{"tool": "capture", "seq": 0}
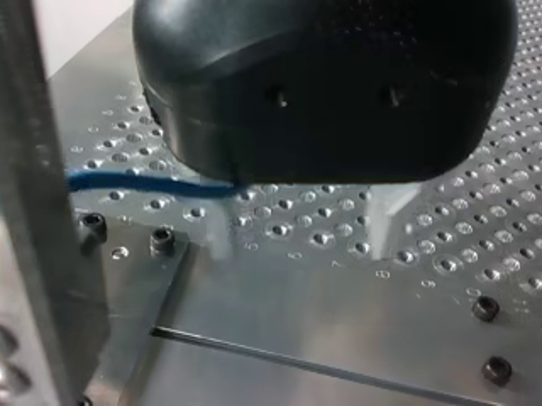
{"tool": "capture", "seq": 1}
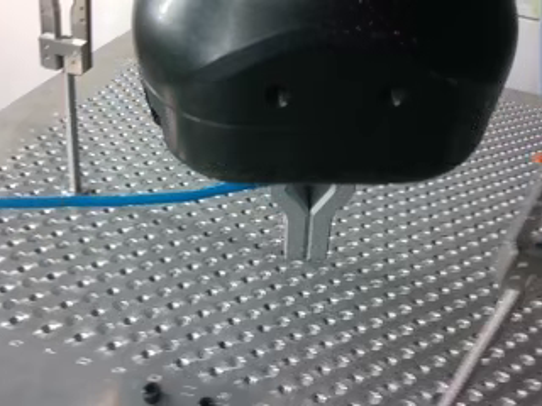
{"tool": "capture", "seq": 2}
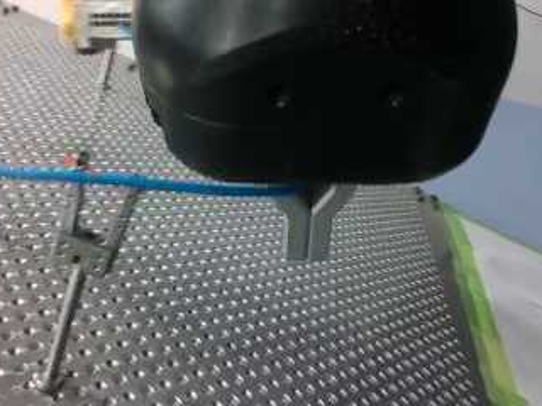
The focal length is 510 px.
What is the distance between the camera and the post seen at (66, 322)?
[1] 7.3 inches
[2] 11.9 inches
[2] 11.9 inches
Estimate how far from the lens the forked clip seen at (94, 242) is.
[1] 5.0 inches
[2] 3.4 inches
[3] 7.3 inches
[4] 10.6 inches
[4] 10.6 inches
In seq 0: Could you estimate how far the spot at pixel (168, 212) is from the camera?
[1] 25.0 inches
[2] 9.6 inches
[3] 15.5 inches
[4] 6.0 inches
[2] 9.6 inches
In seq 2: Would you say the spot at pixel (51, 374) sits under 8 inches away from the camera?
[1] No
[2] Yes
[1] No
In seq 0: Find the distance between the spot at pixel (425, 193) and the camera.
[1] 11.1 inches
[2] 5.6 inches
[1] 11.1 inches
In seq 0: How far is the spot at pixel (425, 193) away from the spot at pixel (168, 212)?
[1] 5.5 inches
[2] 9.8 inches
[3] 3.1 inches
[1] 5.5 inches
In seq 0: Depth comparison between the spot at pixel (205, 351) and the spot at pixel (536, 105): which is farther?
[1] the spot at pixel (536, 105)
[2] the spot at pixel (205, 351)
[1] the spot at pixel (536, 105)
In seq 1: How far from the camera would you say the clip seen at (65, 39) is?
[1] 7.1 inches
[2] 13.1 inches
[2] 13.1 inches
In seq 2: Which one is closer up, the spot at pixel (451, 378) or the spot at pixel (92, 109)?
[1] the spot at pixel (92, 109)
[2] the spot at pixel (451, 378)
[2] the spot at pixel (451, 378)
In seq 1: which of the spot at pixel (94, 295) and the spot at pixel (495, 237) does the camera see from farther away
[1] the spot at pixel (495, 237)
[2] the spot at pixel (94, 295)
[1] the spot at pixel (495, 237)
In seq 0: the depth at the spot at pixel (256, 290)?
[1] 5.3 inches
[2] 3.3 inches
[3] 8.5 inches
[3] 8.5 inches
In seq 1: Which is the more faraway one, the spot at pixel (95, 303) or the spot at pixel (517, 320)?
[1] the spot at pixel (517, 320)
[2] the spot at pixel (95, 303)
[1] the spot at pixel (517, 320)
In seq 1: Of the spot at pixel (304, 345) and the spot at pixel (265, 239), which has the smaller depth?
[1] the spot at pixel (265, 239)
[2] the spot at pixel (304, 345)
[2] the spot at pixel (304, 345)
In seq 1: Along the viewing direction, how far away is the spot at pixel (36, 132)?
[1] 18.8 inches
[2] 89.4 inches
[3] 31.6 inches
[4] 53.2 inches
[1] 18.8 inches
